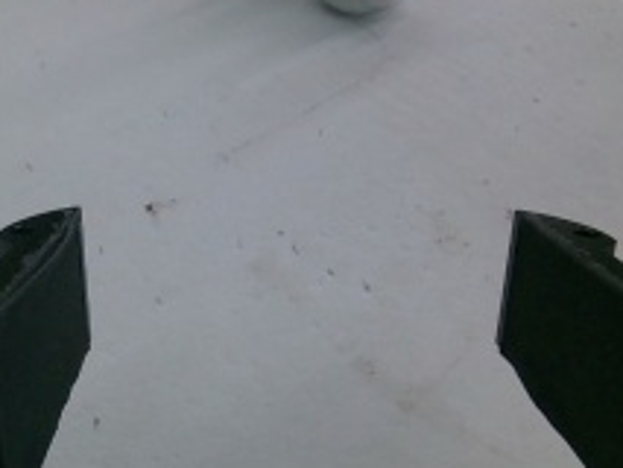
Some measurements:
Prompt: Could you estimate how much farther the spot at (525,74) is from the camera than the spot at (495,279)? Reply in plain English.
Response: The spot at (525,74) is more remote from the camera than the spot at (495,279) by 9.0 cm.

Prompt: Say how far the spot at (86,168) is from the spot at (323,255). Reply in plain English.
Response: The direct distance between the spot at (86,168) and the spot at (323,255) works out to 10.4 cm.

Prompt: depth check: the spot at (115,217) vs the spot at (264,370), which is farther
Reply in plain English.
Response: Ranking the spot at (115,217) and the spot at (264,370) by depth, the farther comes out as the spot at (115,217).

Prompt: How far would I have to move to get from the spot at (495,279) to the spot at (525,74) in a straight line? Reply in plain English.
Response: The spot at (525,74) lies at a distance from the spot at (495,279) of about 13.9 cm.

